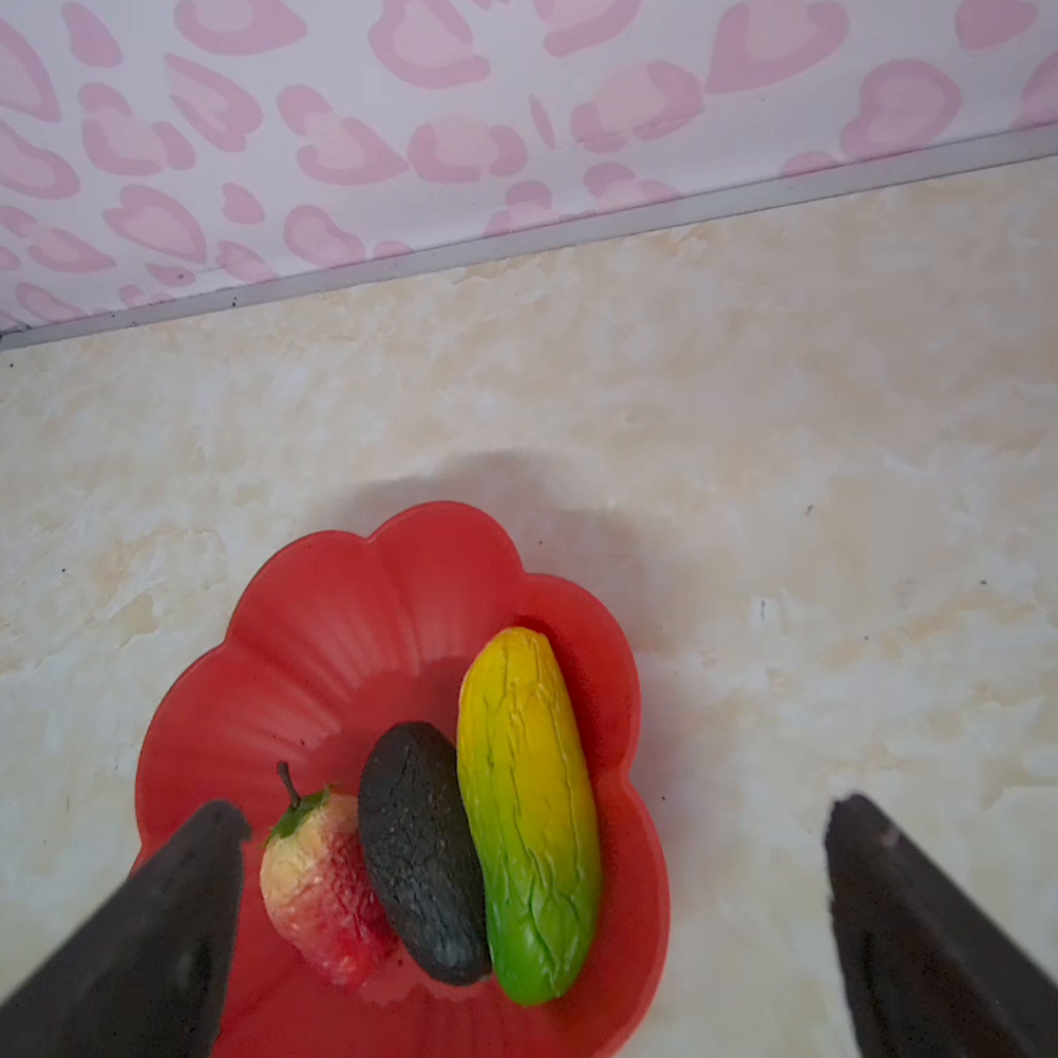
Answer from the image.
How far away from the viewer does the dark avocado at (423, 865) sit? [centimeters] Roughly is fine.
Approx. 28 centimeters

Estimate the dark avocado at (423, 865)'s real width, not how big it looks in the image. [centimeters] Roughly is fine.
Approx. 4 centimeters

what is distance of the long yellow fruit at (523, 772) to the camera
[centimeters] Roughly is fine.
Approx. 27 centimeters

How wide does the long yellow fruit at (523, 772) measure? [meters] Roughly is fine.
Approx. 0.05 meters

